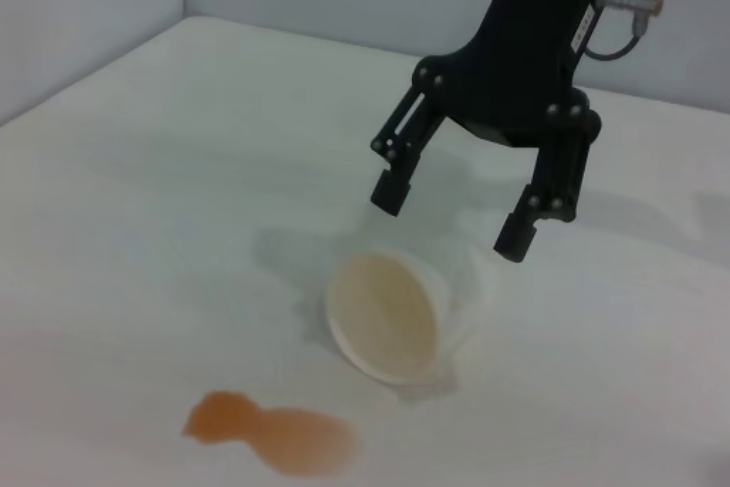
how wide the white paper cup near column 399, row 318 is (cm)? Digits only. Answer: 9.5
